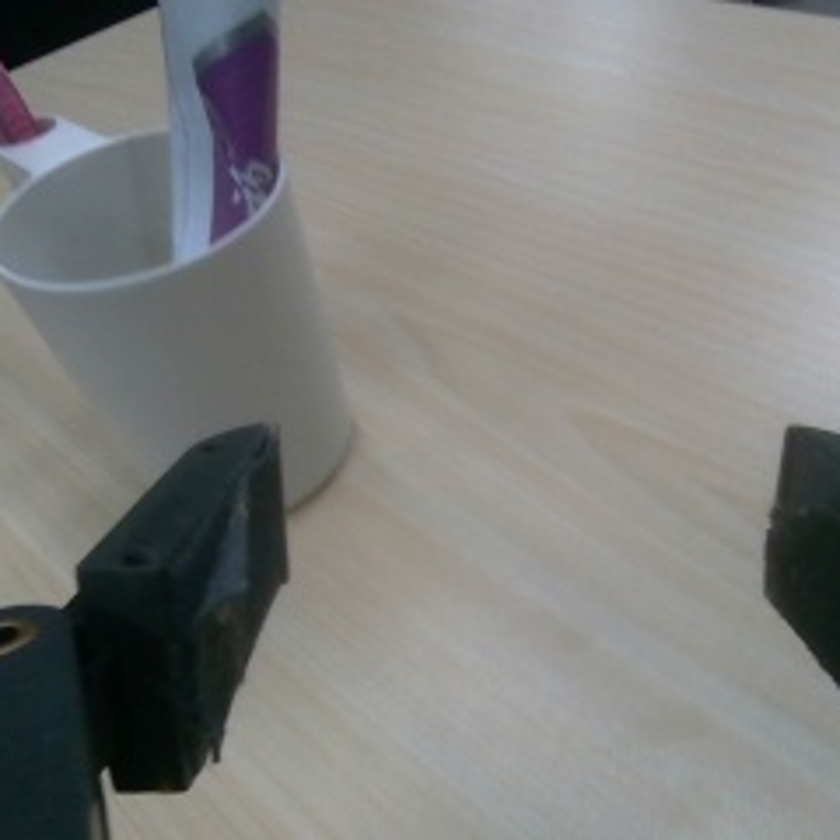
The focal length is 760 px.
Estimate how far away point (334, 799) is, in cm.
18.2
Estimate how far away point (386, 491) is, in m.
0.242
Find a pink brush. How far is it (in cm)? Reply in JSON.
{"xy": [19, 127], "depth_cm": 21.9}
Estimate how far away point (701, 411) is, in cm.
24.8
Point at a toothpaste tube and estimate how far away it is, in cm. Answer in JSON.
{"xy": [215, 113], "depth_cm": 18.5}
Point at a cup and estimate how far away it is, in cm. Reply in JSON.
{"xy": [187, 341], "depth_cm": 18.2}
